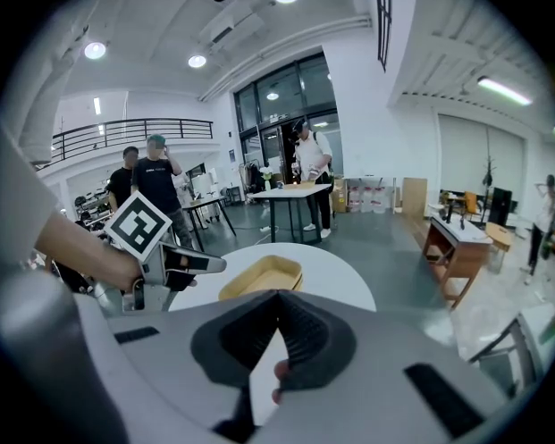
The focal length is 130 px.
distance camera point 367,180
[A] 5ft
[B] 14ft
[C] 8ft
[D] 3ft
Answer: C
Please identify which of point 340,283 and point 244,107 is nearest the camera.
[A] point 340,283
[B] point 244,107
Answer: A
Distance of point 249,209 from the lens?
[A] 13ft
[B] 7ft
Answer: A
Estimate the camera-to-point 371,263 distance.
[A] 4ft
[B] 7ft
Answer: A
